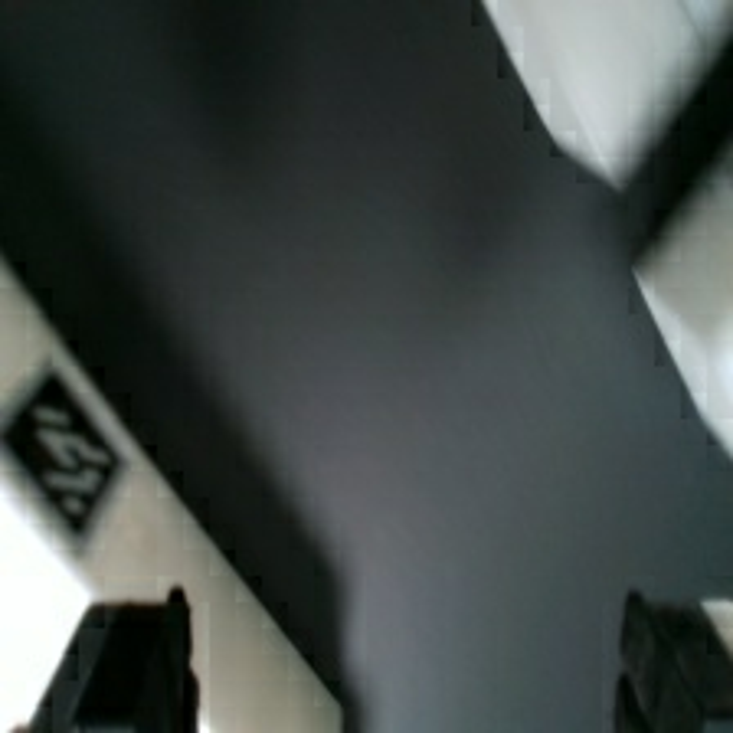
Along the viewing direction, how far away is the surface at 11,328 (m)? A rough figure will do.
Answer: About 0.12 m.
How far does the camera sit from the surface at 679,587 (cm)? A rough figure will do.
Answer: About 15 cm.
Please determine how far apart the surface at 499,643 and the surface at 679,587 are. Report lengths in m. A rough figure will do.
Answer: About 0.05 m.
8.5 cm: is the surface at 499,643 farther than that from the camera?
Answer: Yes.
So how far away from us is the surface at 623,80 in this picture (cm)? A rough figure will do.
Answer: About 9 cm.
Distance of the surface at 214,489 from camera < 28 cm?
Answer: Yes.
